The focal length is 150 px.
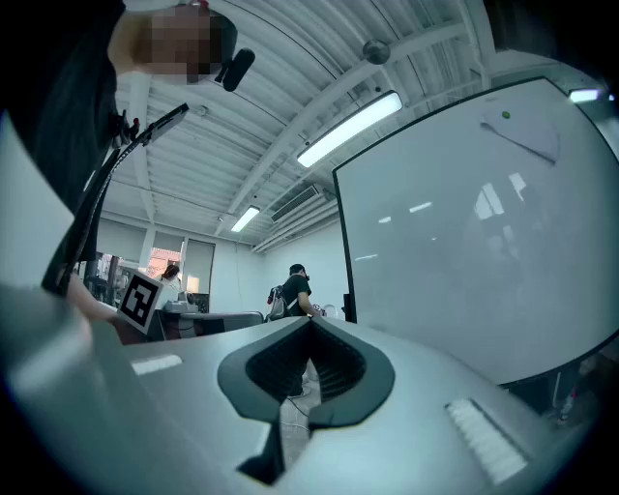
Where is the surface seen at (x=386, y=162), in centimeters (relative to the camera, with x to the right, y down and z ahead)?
(28.6, -31.4, 47.7)

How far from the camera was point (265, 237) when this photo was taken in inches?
164.23

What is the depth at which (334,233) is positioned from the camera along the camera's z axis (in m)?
2.90

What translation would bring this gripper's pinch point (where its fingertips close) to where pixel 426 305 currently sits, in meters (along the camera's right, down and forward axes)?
(0.323, 0.113, 0.217)

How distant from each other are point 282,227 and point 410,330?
3246 millimetres

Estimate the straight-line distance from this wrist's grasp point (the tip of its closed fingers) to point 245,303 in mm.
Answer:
4655

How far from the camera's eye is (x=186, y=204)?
2478 millimetres

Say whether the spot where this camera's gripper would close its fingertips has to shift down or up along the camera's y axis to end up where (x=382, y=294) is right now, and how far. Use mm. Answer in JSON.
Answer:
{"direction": "down", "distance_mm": 102}

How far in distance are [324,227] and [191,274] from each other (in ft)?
12.29

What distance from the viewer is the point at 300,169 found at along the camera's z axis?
2053 mm

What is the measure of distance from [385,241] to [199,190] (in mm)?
3073

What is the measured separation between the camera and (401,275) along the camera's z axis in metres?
0.39

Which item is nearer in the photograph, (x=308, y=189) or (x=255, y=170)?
(x=255, y=170)

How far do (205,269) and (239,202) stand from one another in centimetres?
251.0

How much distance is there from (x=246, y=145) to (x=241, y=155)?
0.578ft

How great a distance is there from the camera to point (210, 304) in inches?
133.18

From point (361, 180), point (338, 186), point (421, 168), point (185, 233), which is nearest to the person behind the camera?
point (421, 168)

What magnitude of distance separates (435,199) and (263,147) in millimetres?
2001

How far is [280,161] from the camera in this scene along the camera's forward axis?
74.65 inches

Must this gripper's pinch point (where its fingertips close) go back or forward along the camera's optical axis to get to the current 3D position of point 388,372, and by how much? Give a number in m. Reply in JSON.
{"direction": "back", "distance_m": 0.060}

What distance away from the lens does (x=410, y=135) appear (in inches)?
16.20

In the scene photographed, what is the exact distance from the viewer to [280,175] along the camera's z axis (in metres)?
2.14

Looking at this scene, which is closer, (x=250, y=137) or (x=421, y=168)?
(x=421, y=168)

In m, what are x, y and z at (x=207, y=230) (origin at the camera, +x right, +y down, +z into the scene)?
(-2.844, -0.396, 3.490)

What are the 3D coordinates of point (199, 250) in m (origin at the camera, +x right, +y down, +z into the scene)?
(-3.175, 0.167, 3.555)

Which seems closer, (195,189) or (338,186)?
(338,186)

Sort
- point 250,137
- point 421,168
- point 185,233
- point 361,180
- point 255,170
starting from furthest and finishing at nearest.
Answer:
point 185,233 > point 255,170 > point 250,137 > point 361,180 > point 421,168
